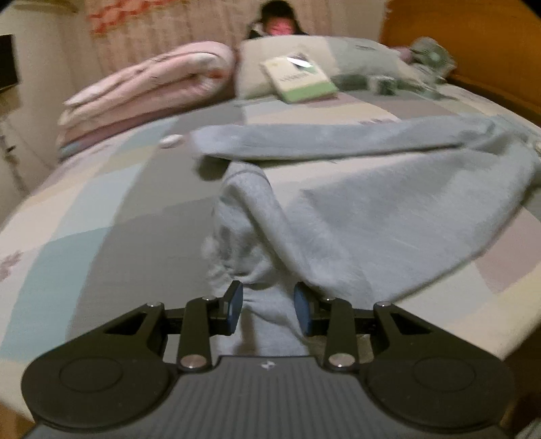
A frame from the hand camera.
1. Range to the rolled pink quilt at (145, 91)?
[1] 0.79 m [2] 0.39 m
1
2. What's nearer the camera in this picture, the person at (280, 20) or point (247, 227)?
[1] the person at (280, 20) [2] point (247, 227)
2
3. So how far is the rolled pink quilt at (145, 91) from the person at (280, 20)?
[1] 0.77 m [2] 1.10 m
1
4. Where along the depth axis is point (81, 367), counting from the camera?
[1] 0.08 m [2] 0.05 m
2
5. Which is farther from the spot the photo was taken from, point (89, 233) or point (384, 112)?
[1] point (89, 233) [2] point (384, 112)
2
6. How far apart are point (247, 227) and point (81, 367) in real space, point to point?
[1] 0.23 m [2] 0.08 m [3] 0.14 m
3
